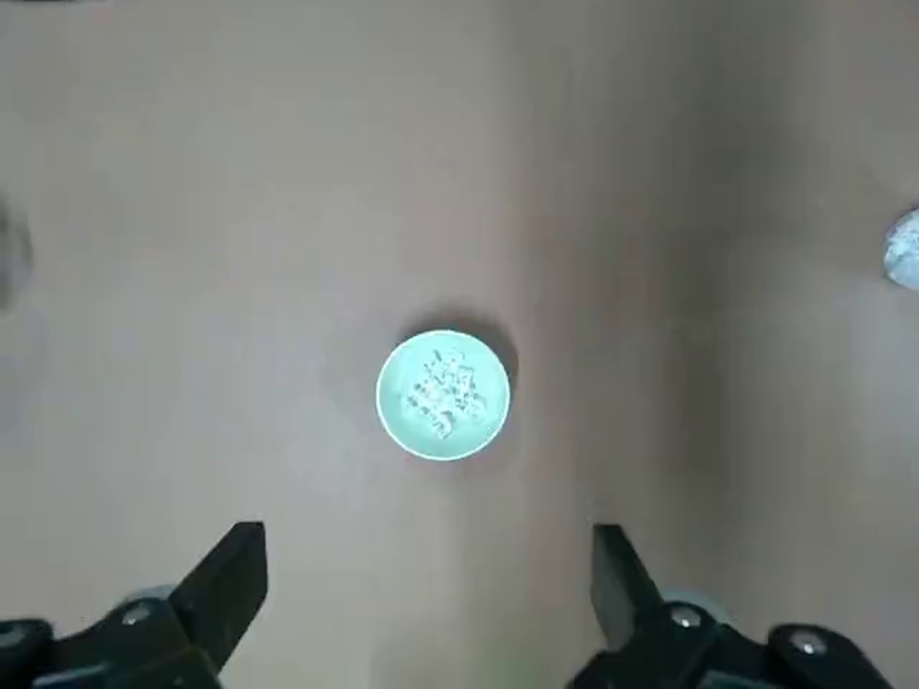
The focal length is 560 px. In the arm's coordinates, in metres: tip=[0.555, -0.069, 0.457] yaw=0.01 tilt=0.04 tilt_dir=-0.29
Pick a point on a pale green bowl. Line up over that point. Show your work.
Pale green bowl: pixel (409, 427)
Spot straight below the gripper: (445, 343)
Gap right in the picture ≈ -0.038 m
Gap up in the picture ≈ -0.089 m
Picture right, in the arm's axes = (cos(yaw), sin(yaw)) = (cos(0.01), sin(0.01)) = (1.000, 0.010)
Picture up, in the arm's axes = (-sin(yaw), cos(yaw)) = (-0.010, 1.000)
Move = gap right × picture right + gap up × picture up = -0.038 × (1.000, 0.010) + (-0.089) × (-0.010, 1.000) = (-0.037, -0.089) m
Target = tip + move = (0.555, -0.069) + (-0.037, -0.089) = (0.518, -0.158) m
Length of the move = √((-0.037)² + (-0.089)²) = 0.096 m
Lined up already (within 0.02 m)? 0.096 ≥ 0.02, so no
